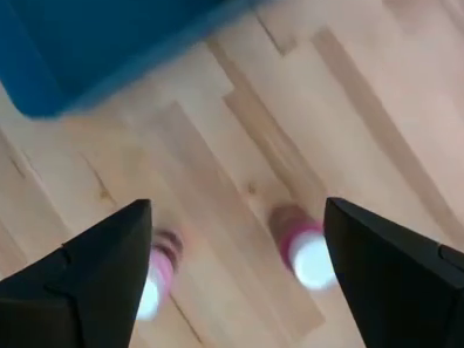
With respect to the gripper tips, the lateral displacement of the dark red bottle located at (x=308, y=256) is 1.7 inches right.
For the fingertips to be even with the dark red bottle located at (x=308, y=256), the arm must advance 3.1 inches.
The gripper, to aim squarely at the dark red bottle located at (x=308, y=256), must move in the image down.
